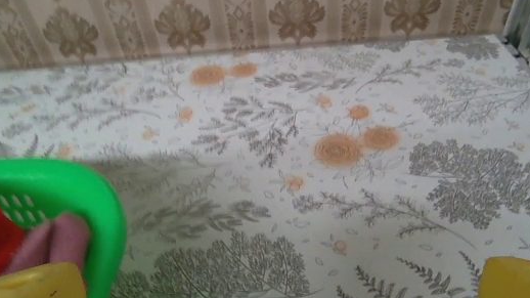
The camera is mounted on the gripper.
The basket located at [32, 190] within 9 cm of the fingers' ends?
no
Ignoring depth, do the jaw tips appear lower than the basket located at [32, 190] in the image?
yes
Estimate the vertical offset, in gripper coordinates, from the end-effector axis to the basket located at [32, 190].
down: 5.4 cm
